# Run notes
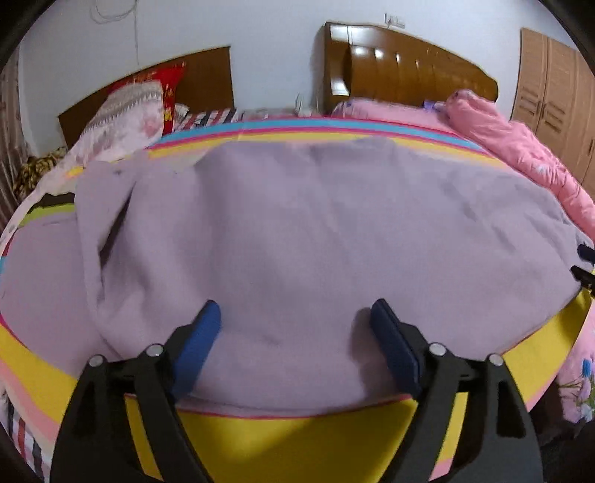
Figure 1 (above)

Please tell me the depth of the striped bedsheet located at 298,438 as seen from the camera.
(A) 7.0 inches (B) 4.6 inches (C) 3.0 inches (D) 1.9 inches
C
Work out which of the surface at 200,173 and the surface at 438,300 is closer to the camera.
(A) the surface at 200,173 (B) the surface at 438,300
B
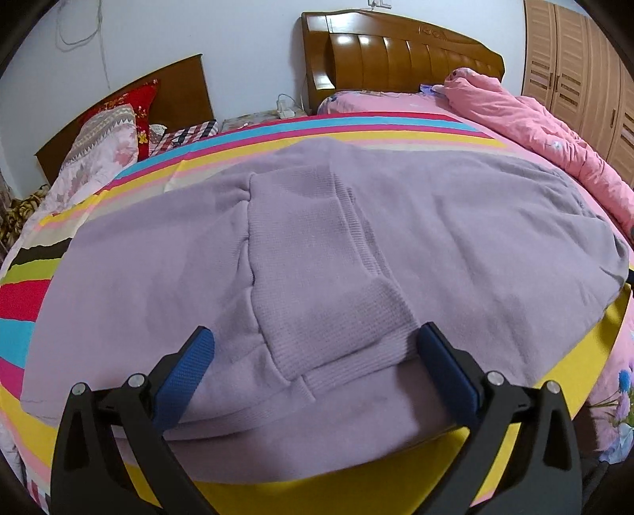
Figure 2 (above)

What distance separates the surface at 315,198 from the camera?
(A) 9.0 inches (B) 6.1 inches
B
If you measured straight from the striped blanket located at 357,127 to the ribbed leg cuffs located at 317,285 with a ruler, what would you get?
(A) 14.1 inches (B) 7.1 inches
A
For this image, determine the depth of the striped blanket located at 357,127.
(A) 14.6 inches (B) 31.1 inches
A
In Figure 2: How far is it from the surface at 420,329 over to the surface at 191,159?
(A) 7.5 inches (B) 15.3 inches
B
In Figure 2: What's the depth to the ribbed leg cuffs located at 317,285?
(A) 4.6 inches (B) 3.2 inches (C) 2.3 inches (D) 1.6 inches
A
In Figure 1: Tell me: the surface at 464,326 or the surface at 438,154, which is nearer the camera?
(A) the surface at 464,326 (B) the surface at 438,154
A
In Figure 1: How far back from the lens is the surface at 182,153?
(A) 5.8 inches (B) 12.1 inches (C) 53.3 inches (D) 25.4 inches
B
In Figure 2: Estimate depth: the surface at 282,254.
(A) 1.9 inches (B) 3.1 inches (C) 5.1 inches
C
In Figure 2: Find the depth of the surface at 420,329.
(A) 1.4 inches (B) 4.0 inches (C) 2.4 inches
B
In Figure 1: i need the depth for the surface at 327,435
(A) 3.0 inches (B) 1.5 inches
A
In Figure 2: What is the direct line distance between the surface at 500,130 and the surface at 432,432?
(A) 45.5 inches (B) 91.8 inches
A
